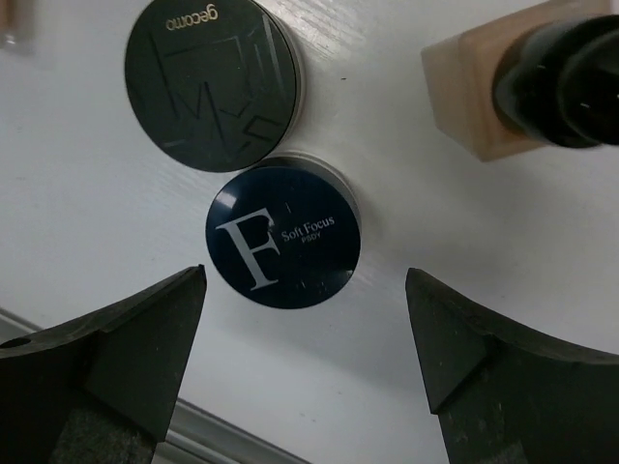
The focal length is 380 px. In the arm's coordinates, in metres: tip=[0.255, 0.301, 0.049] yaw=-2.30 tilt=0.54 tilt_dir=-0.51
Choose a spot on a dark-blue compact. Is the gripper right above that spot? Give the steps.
Dark-blue compact: at (284, 235)
Spot straight below the gripper: (304, 274)
Gap right in the picture ≈ -0.007 m
Gap up in the picture ≈ 0.017 m
Picture right, in the arm's axes = (cos(yaw), sin(yaw)) = (cos(-2.30), sin(-2.30)) = (-0.666, -0.746)
Picture up, in the arm's axes = (-sin(yaw), cos(yaw)) = (0.746, -0.666)
Move = gap right · picture right + gap up · picture up = -0.007 · (-0.666, -0.746) + 0.017 · (0.746, -0.666) = (0.017, -0.006) m
Goal = tip + move = (0.255, 0.301) + (0.017, -0.006) = (0.272, 0.295) m
Length of the move = √(0.017² + (-0.006)²) = 0.018 m
Lined up (within 0.02 m)? 0.018 < 0.02, so yes
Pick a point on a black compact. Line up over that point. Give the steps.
Black compact: at (211, 82)
Spot straight below the gripper: (304, 274)
Gap right in the picture ≈ -0.031 m
Gap up in the picture ≈ 0.072 m
Picture right, in the arm's axes = (cos(yaw), sin(yaw)) = (cos(-2.30), sin(-2.30)) = (-0.666, -0.746)
Picture up, in the arm's axes = (-sin(yaw), cos(yaw)) = (0.746, -0.666)
Move = gap right · picture right + gap up · picture up = -0.031 · (-0.666, -0.746) + 0.072 · (0.746, -0.666) = (0.074, -0.025) m
Goal = tip + move = (0.255, 0.301) + (0.074, -0.025) = (0.329, 0.276) m
Length of the move = √(0.074² + (-0.025)²) = 0.078 m
Lined up before moving (within 0.02 m)? 0.078 ≥ 0.02, so no
